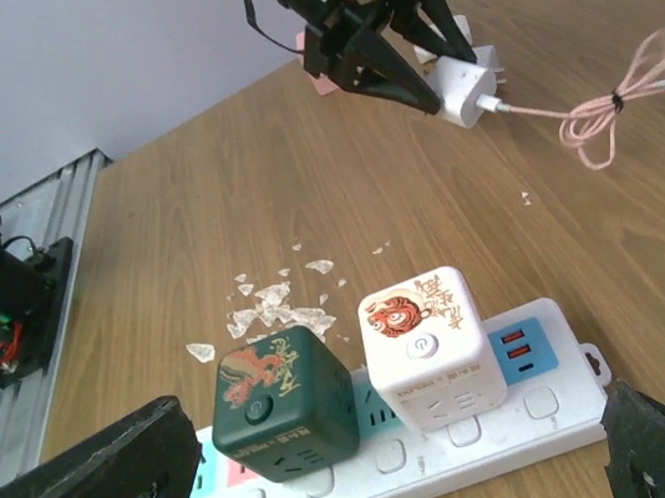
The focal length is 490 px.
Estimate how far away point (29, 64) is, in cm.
65.1
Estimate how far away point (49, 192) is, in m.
0.726
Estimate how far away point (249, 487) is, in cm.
27.4
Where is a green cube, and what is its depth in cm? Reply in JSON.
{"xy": [282, 408], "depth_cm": 22.7}
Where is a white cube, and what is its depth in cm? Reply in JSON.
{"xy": [430, 346], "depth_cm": 21.8}
